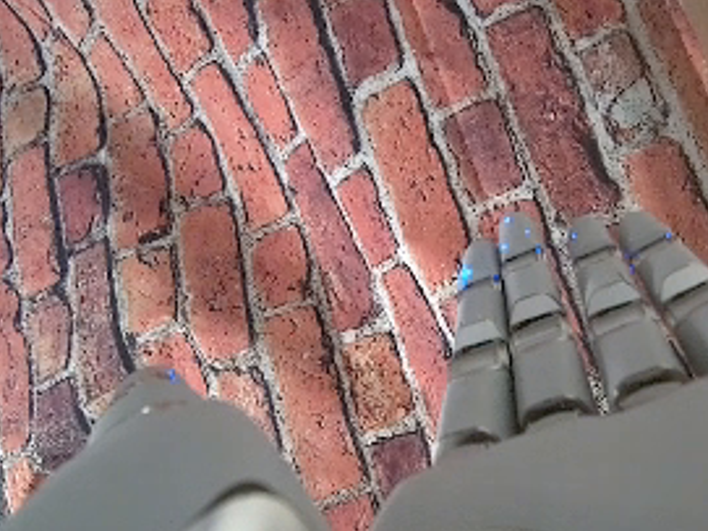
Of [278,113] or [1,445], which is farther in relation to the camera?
[1,445]

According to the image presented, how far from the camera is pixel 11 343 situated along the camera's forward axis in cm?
77.4

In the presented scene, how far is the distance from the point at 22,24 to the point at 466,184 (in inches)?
27.55

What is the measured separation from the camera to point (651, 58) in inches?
20.12

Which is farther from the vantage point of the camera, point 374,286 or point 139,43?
point 139,43

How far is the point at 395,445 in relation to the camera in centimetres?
59.8

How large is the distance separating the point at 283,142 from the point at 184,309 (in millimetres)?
199

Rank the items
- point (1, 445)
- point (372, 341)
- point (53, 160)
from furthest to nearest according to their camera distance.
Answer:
point (53, 160), point (1, 445), point (372, 341)

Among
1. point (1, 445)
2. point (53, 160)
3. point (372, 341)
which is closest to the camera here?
point (372, 341)

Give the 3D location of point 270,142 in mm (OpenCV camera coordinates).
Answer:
(-87, -128, 694)

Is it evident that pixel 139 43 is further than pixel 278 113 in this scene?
Yes

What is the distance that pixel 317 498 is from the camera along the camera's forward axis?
2.014ft

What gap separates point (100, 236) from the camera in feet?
2.450

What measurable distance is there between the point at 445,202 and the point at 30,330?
51.9 cm

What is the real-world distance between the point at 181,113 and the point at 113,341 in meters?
0.265

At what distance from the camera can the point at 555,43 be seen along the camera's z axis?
0.537m

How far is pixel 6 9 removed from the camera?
91.5 cm

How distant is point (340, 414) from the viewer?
0.610 metres

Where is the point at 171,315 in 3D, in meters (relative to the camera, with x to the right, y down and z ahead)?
(-0.188, 0.050, 0.672)

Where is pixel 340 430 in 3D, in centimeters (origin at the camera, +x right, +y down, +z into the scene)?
(-0.8, 15.6, 60.9)

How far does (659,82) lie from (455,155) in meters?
0.201

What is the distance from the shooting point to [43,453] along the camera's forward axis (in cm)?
70.4

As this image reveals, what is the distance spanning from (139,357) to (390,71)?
1.266ft
